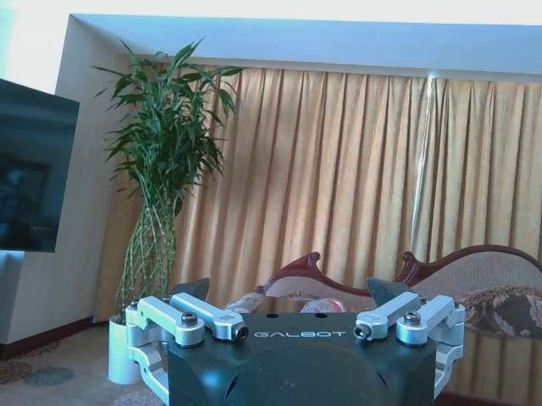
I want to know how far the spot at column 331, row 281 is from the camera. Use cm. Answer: 205.9 cm
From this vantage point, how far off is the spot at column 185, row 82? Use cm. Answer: 218.8 cm
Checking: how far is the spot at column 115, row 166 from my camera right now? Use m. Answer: 2.778 m
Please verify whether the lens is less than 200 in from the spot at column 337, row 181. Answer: yes
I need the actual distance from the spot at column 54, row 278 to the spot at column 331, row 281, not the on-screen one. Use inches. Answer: 76.2 in
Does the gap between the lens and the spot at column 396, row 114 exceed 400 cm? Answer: no
